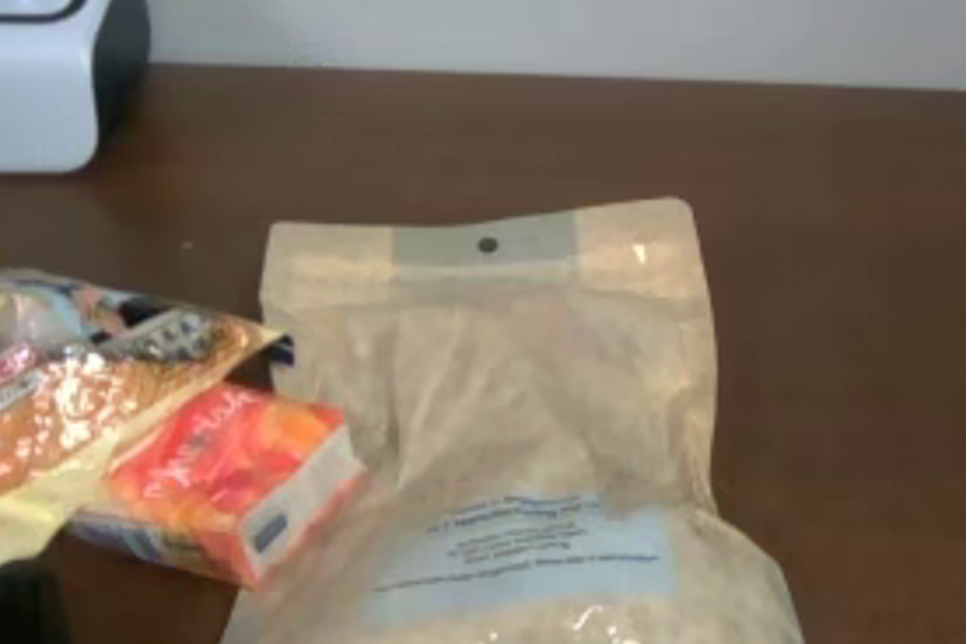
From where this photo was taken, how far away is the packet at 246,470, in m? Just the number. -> 0.300
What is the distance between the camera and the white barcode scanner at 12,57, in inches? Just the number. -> 19.0
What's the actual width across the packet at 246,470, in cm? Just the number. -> 5.6
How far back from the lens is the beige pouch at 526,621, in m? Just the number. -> 0.264
